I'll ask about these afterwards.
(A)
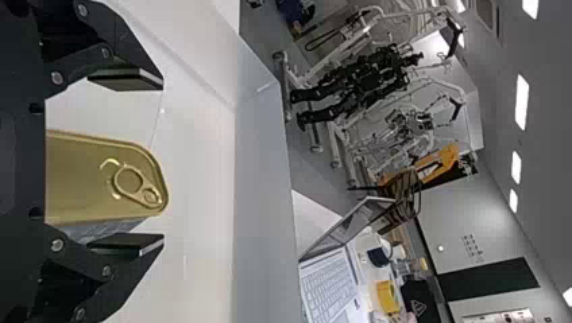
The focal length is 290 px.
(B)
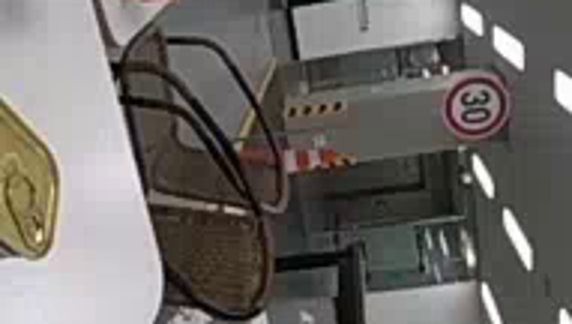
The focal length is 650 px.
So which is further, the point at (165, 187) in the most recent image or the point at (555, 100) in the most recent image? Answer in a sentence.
The point at (555, 100) in the most recent image is the farther one.
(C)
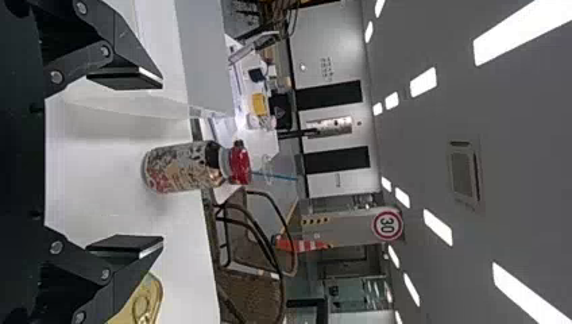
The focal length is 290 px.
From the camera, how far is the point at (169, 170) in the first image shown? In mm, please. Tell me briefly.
About 270 millimetres from the camera.
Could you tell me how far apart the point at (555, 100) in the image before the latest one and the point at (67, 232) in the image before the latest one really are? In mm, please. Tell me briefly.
roughly 5431 millimetres
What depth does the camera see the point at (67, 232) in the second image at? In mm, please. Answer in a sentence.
It's roughly 411 millimetres from the lens.
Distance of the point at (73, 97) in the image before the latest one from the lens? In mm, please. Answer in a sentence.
It's 448 millimetres away.
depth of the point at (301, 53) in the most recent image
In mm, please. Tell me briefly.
7887 millimetres, roughly.
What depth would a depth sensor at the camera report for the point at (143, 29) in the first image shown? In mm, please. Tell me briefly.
271 millimetres from the camera.
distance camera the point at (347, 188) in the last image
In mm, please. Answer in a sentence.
The depth is 8536 millimetres.
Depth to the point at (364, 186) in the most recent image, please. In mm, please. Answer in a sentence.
It's roughly 8522 millimetres from the lens.
